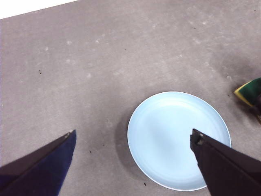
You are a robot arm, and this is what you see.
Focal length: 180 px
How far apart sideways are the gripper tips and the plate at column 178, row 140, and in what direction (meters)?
Right by 0.093 meters.

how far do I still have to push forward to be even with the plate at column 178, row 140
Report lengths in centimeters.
21.4 centimeters.

